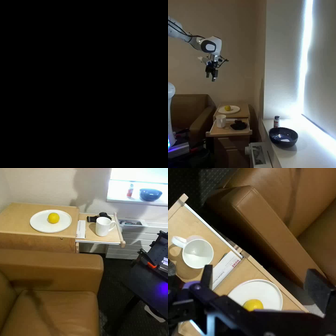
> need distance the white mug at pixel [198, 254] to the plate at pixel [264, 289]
28.3 centimeters
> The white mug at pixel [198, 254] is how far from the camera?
55.0 centimeters
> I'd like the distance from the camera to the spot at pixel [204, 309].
9.9 centimeters
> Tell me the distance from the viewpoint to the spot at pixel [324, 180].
97.2 centimeters
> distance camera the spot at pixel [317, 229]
101.8 centimeters
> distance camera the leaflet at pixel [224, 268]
61.7 centimeters
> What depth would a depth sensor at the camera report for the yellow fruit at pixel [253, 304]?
62.8 centimeters
